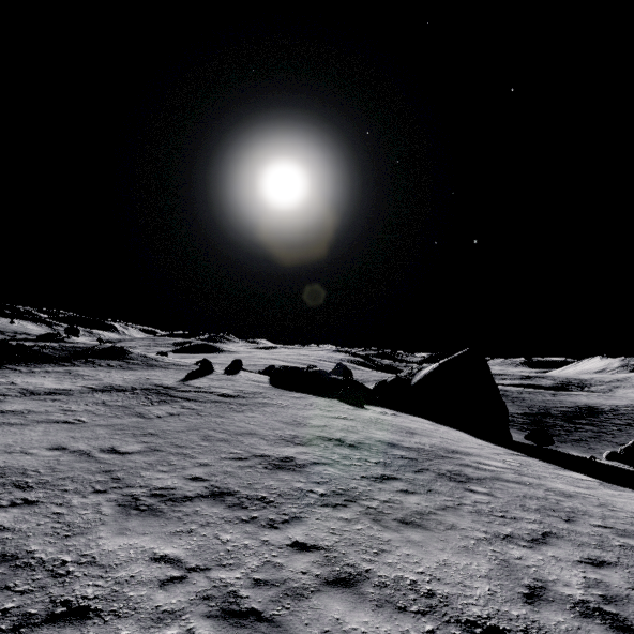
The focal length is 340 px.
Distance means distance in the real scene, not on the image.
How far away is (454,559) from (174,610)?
4961mm

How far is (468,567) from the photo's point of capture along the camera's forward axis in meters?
6.20

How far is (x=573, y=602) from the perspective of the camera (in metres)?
5.43

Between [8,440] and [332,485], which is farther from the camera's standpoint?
[8,440]

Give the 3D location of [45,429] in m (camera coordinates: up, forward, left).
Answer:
(-4.30, 12.87, 10.17)

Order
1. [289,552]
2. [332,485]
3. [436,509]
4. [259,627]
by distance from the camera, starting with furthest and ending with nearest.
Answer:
[332,485] > [436,509] > [289,552] > [259,627]

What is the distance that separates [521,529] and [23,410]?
1956 cm

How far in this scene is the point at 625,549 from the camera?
23.7 ft

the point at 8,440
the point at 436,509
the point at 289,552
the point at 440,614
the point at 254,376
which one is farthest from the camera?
the point at 254,376

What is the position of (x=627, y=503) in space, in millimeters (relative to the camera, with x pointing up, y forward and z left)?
(-5666, 10036, -9326)

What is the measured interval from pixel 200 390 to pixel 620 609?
22.6 m

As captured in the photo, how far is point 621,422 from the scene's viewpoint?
4973 cm

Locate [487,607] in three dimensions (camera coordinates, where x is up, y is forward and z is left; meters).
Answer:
(-4.57, 5.20, -2.67)

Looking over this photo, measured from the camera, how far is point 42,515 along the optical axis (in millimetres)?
6974

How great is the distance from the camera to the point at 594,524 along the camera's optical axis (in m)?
8.38

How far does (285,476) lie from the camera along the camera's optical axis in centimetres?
999

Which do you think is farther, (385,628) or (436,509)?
(436,509)

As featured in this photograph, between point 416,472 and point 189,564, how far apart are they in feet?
25.4

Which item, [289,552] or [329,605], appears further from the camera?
[289,552]

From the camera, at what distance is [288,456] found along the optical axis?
38.5 ft

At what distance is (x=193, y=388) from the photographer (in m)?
24.4

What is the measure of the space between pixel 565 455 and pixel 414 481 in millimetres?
13368

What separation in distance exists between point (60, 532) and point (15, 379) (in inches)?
903
